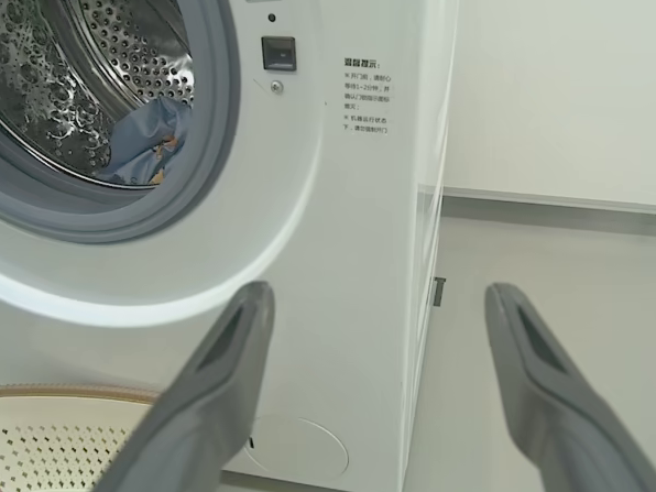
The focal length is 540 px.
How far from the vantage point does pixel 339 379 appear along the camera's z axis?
0.481m

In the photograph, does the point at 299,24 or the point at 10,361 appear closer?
the point at 299,24

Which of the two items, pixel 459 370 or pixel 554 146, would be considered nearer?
pixel 459 370

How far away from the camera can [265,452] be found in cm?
55.7

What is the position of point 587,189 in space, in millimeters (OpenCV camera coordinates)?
(497, -109, 1017)

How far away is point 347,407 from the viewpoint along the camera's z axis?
49.7 centimetres

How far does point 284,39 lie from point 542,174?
79.2cm

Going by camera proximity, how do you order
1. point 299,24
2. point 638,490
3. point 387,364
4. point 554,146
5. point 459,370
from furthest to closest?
1. point 554,146
2. point 459,370
3. point 387,364
4. point 299,24
5. point 638,490

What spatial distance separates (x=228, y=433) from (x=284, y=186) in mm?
339

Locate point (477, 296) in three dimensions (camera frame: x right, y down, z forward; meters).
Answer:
(0.258, 0.086, 0.920)

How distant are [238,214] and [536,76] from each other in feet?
2.360

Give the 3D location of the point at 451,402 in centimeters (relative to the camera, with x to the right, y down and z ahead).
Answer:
(16.8, 21.2, 71.3)

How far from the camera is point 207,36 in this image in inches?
14.63

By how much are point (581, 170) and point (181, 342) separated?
82.7cm

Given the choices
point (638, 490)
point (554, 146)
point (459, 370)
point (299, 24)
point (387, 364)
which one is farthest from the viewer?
point (554, 146)

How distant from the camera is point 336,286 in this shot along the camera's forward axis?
0.429 metres

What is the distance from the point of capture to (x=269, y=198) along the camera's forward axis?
1.391 ft

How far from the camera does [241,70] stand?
383 mm

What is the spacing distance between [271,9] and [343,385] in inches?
12.17

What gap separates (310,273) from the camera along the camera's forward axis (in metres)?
0.428

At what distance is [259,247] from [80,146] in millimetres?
293

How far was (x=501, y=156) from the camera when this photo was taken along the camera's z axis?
103.2 centimetres

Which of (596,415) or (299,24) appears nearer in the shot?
(596,415)
